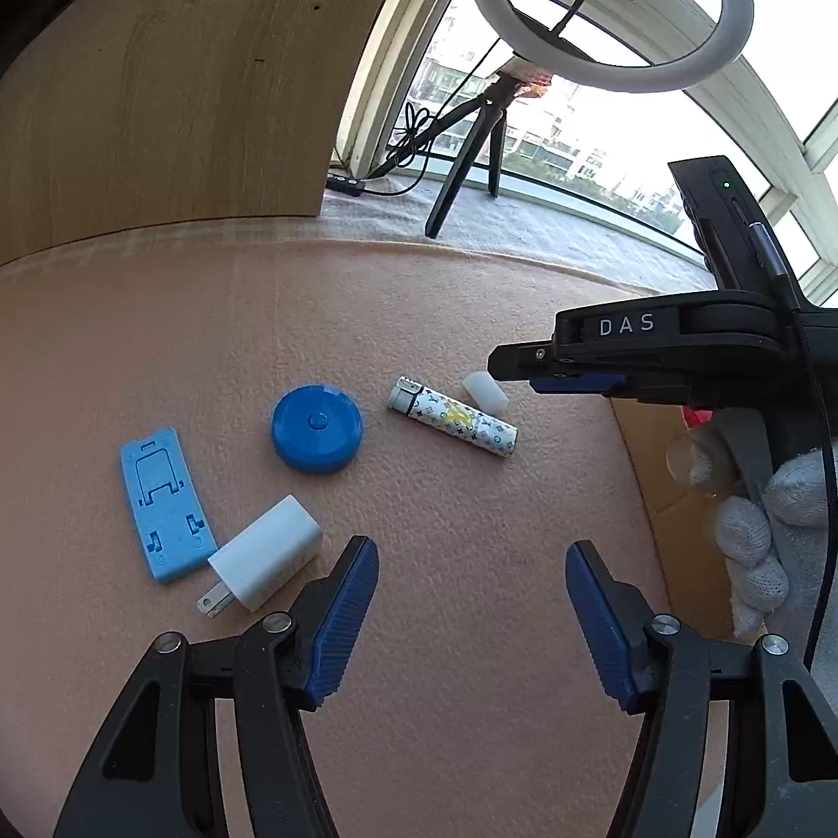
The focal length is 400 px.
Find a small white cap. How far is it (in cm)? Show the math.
Location: (484, 392)
Edge pixels: (471, 373), (502, 414)
Span in the image = sqrt((502 - 471)^2 + (414 - 373)^2) = 51 px
Real span ≈ 3.5 cm
Depth = focal length * real span / span in the image = 400 * 3.5 / 51 = 27.5 cm
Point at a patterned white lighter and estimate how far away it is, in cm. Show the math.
Location: (452, 425)
Edge pixels: (391, 390), (515, 444)
Span in the image = sqrt((515 - 391)^2 + (444 - 390)^2) = 135 px
Real span ≈ 8.2 cm
Depth = focal length * real span / span in the image = 400 * 8.2 / 135 = 24.3 cm
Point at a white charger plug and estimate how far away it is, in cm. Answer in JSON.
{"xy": [262, 561], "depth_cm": 13.3}
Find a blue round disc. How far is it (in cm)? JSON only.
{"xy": [316, 427], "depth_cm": 19.5}
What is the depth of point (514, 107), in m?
0.415
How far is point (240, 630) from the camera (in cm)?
14.2
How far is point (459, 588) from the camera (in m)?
0.196
